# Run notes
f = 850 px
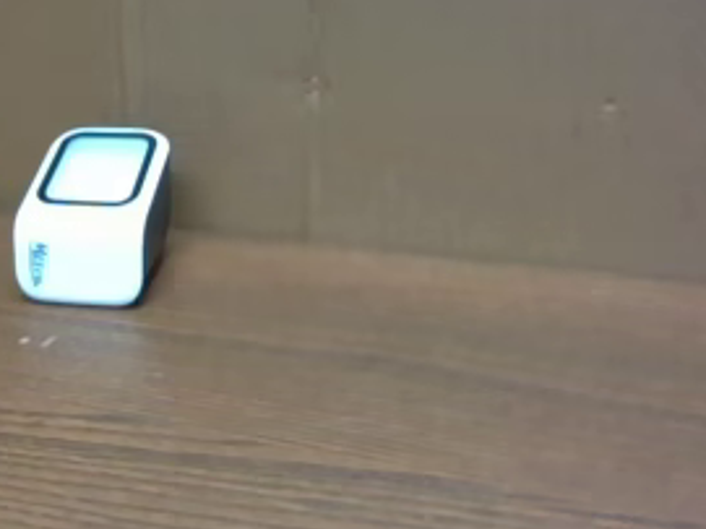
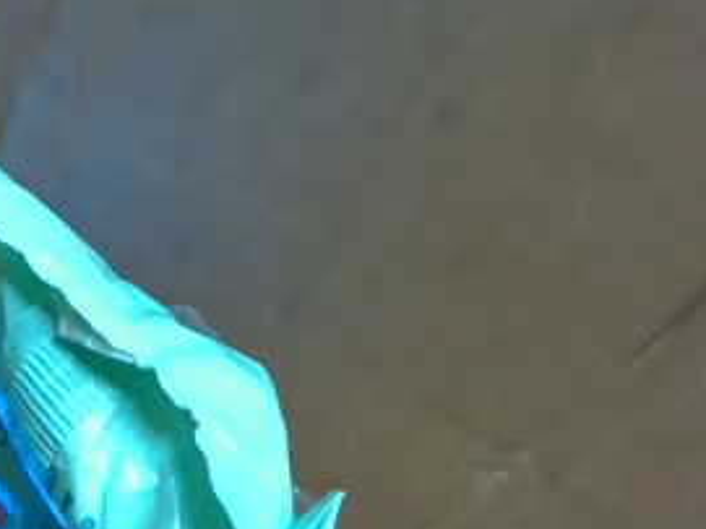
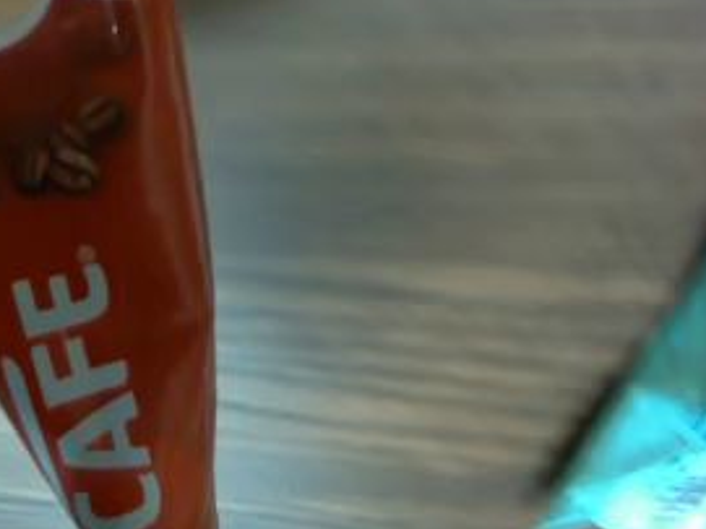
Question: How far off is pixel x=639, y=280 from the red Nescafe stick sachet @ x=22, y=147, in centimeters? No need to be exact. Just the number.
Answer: 14

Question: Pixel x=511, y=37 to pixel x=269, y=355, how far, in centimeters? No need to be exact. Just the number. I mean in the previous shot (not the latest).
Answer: 9

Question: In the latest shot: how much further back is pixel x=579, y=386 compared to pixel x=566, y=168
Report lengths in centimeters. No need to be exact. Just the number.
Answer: 3

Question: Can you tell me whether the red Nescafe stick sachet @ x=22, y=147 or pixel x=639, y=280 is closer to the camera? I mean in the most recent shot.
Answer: red Nescafe stick sachet @ x=22, y=147

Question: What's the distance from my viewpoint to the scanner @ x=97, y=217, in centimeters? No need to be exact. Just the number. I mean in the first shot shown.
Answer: 53

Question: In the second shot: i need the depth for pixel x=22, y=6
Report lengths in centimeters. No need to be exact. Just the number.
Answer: 15

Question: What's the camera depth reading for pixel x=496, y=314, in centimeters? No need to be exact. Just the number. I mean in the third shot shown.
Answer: 18

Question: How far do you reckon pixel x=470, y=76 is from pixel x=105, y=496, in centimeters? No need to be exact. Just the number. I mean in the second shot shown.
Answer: 11

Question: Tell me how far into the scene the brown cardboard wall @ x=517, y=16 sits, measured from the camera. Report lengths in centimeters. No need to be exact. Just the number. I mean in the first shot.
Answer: 57

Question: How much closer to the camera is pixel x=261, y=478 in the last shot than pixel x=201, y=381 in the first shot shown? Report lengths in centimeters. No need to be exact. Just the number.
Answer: 28

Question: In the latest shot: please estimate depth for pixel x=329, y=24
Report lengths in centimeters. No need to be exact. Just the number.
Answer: 14

